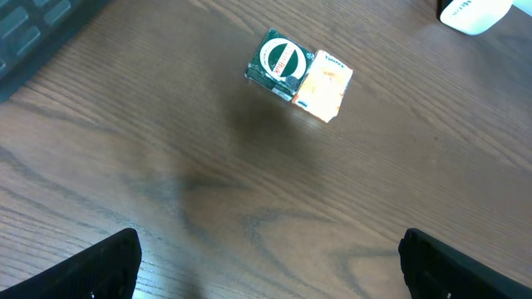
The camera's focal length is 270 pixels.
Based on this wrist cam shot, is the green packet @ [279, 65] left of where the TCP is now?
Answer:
no
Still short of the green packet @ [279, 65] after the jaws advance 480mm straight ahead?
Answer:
no
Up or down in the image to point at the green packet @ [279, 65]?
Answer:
up
